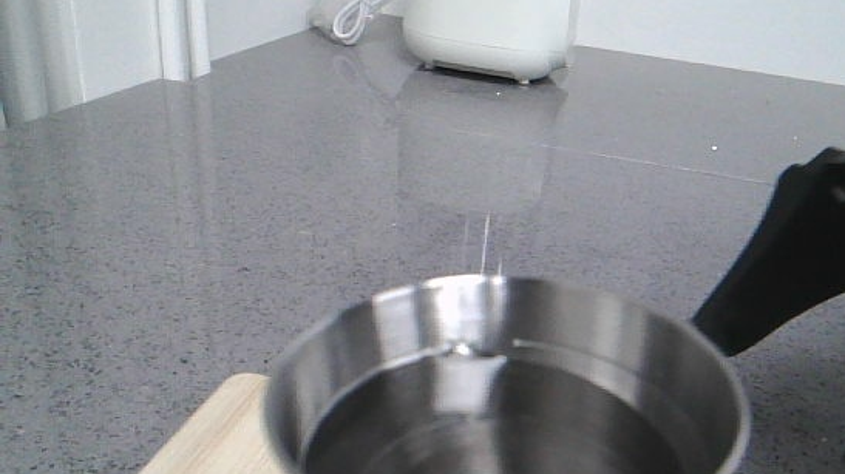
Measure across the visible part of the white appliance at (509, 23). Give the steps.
Actual size ≈ 20.8 cm
Edges: (403, 23), (575, 23)
Size in pixels = 575 − 403 = 172 px
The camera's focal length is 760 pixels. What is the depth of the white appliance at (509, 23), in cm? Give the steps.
Depth = focal length × actual size / size in pixels = 760 × 20.8 / 172 = 91.9 cm
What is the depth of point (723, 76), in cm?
113.3
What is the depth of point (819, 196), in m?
0.274
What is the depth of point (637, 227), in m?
0.563
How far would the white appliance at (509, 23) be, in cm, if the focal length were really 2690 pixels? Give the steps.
Depth = focal length × actual size / size in pixels = 2690 × 20.8 / 172 = 325.3 cm
